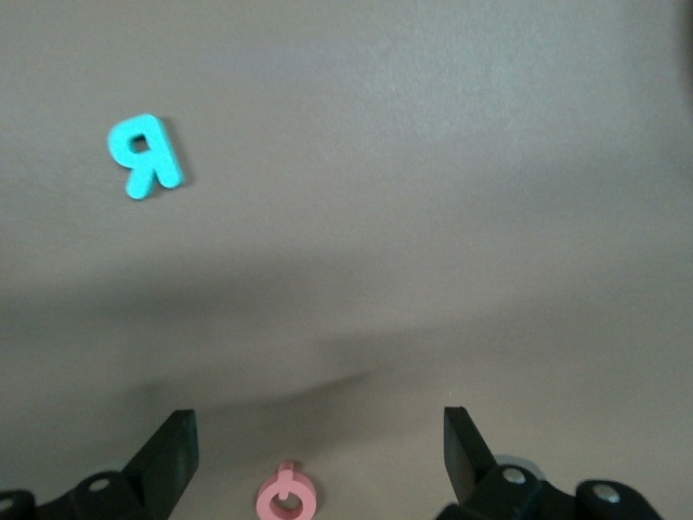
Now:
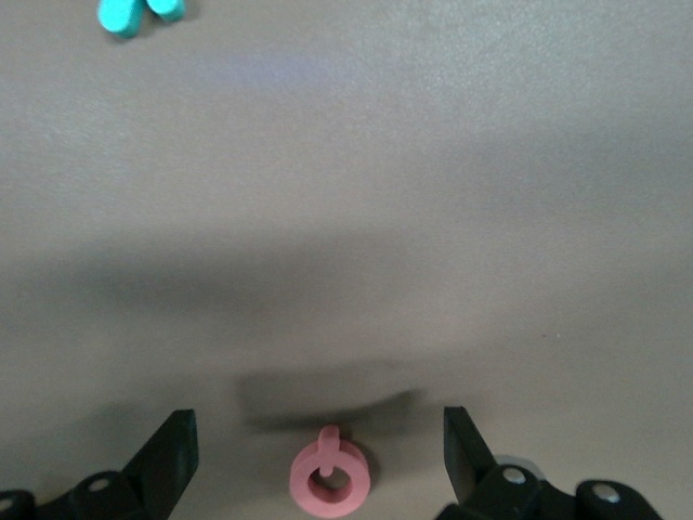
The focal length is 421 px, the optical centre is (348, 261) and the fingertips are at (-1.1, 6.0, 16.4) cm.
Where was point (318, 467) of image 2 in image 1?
[277, 492]
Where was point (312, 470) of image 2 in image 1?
[273, 495]
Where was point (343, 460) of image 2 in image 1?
[296, 488]
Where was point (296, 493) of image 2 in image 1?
[261, 513]
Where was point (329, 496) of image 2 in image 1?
[286, 515]
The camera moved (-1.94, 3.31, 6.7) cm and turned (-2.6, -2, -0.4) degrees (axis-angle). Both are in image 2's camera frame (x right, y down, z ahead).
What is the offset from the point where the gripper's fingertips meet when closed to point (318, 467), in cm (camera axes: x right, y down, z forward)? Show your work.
Match in image 1: (277, 492)
Lens distortion: small
Corrected for the turn = (277, 492) rotated by (2.6, 2, 0.4) degrees = (292, 466)
Disparity in x = 292 − 318 = -26 px
Pixels from centre = 292 − 348 = -56 px
Depth = (focal length × move right − pixels from centre × move ahead) / disparity = (421 × (-1.94) − (-56) × 6.7) / (-26) = (-816.74 − (-375.2)) / (-26) = -441.54 / (-26) = 17.0 cm
Right of the camera = (x − centre x) × depth / focal length = (318 − 348) × 17.0 / 421 = -1.2 cm
Down from the camera = (y − centre y) × depth / focal length = (467 − 261) × 17.0 / 421 = 8.3 cm
From the fingertips = (right, down, depth) − fingertips = (-1.2, 8.3, 17.0) − (-1.1, 6.0, 16.4) = (-0.1, 2.3, 0.6) cm
If I closed now, would that point be between the fingertips? no
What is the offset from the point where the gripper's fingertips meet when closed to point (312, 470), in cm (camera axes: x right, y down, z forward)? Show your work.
Match in image 1: (273, 495)
Lens distortion: small
Corrected for the turn = (273, 495) rotated by (2.6, 2, 0.4) degrees = (288, 469)
Disparity in x = 288 − 312 = -24 px
Pixels from centre = 288 − 348 = -60 px
Depth = (focal length × move right − pixels from centre × move ahead) / disparity = (421 × (-1.94) − (-60) × 6.7) / (-24) = (-816.74 − (-402)) / (-24) = -414.74 / (-24) = 17.3 cm
Right of the camera = (x − centre x) × depth / focal length = (312 − 348) × 17.3 / 421 = -1.5 cm
Down from the camera = (y − centre y) × depth / focal length = (470 − 261) × 17.3 / 421 = 8.6 cm
From the fingertips = (right, down, depth) − fingertips = (-1.5, 8.6, 17.3) − (-1.1, 6.0, 16.4) = (-0.4, 2.6, 0.9) cm
If I closed now, would that point be between the fingertips? no
